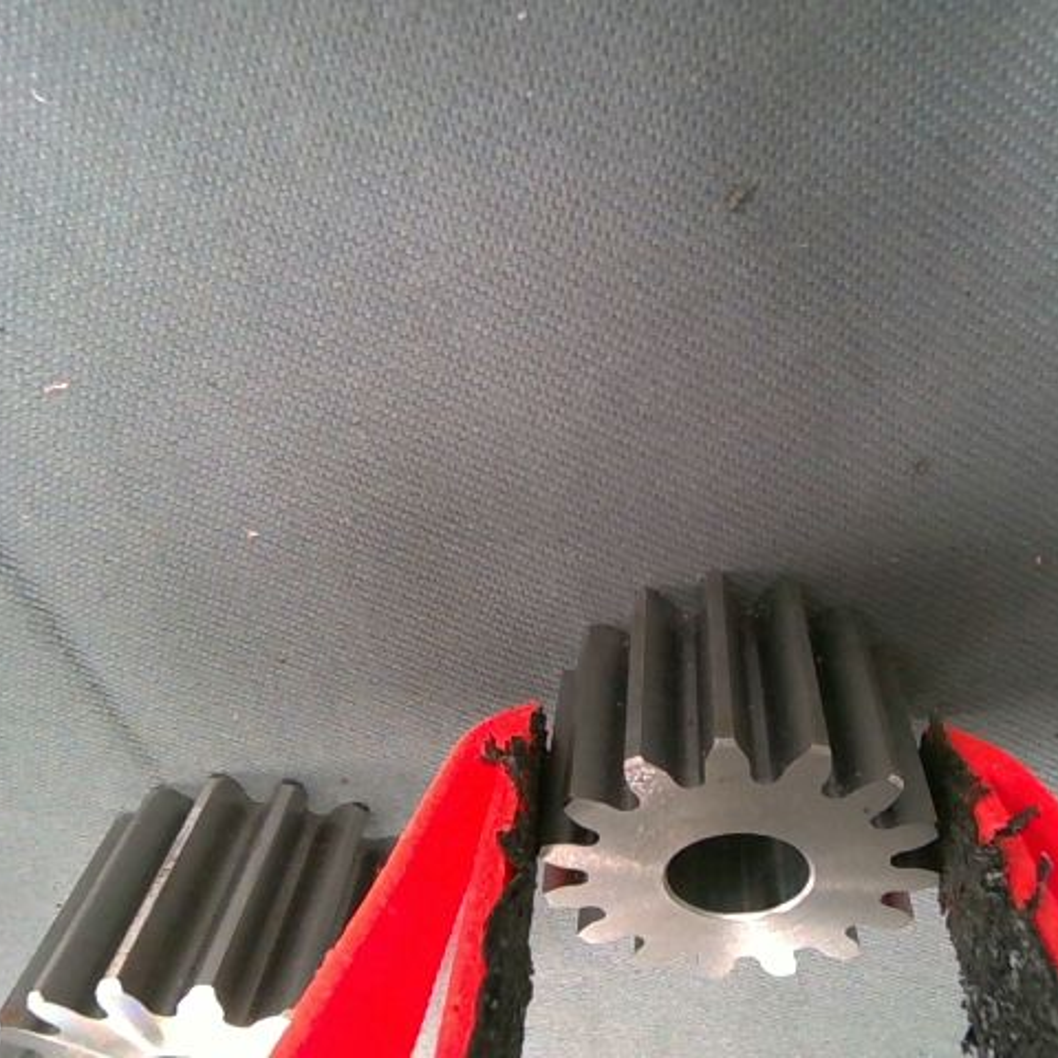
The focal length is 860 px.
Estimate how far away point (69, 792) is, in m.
0.123
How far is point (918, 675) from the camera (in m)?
0.109
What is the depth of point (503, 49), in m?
0.068
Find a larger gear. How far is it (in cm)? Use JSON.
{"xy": [739, 805], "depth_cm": 7.8}
